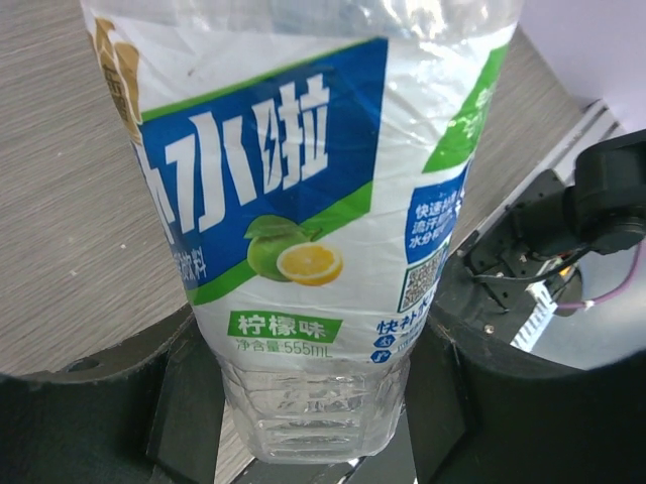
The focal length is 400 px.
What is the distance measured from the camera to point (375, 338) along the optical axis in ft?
0.302

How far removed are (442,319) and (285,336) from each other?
4.2 cm

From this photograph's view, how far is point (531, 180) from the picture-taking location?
0.473 metres

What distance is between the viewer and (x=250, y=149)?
0.205ft

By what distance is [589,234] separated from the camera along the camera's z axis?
0.342 m

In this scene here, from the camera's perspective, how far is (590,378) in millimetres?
43

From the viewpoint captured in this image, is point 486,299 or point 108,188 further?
point 486,299

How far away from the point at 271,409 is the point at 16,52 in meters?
0.318

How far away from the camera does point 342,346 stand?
0.307 ft

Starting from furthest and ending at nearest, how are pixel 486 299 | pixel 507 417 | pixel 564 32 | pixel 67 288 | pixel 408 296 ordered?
pixel 564 32 > pixel 486 299 > pixel 67 288 > pixel 408 296 > pixel 507 417

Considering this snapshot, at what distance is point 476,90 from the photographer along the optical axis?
0.060 meters

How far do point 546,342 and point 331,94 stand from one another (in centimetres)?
44.4

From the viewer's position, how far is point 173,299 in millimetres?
277

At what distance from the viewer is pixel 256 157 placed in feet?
0.207

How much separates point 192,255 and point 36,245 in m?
0.236

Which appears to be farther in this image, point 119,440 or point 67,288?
point 67,288

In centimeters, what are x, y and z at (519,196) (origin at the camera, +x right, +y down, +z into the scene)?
(22.5, -5.5, 45.3)

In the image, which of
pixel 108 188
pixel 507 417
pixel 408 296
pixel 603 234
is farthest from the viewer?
pixel 603 234

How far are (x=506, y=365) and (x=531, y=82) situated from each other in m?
0.578

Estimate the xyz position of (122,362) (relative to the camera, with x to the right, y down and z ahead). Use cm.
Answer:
(-4.0, 2.4, 7.8)

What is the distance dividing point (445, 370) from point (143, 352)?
0.215 feet

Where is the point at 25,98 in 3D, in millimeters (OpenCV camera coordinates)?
(-207, -102, 272)

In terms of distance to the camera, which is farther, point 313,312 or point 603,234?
point 603,234
